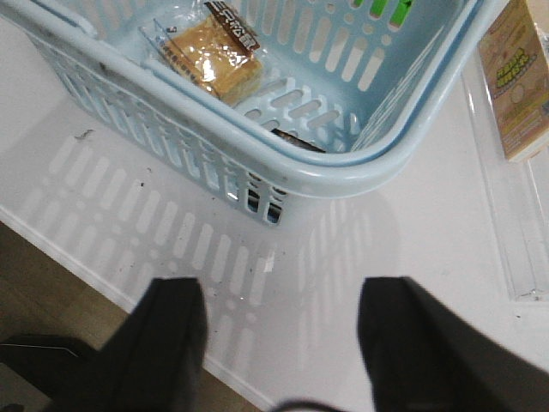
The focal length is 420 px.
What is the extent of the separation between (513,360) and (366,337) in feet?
0.118

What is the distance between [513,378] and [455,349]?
0.010 meters

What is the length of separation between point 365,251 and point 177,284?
30.4cm

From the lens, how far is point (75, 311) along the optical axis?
1.053m

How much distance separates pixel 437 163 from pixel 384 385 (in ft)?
1.251

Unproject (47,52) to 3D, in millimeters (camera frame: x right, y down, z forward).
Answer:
(-165, -106, 315)

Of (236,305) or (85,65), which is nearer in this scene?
(85,65)

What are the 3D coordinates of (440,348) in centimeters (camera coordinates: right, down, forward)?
(3.3, 3.0, 8.3)

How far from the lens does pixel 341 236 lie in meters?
0.391

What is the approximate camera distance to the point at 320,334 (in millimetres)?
355

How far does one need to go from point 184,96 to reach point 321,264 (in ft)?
0.724

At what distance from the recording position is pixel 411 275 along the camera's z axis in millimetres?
383

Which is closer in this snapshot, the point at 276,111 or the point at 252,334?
the point at 252,334

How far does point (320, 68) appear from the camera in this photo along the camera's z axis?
42.9cm

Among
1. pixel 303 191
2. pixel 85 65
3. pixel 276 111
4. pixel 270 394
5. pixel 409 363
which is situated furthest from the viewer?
pixel 276 111

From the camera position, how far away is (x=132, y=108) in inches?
12.26

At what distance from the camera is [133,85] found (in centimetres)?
21.5

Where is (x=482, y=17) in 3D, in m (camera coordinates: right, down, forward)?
(0.127, -0.107, 0.256)

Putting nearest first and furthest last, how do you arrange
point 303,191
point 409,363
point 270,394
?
point 409,363
point 303,191
point 270,394

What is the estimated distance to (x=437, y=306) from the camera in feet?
0.303

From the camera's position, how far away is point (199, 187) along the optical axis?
392 mm

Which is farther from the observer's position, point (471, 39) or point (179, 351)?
point (471, 39)

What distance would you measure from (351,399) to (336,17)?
32.2cm
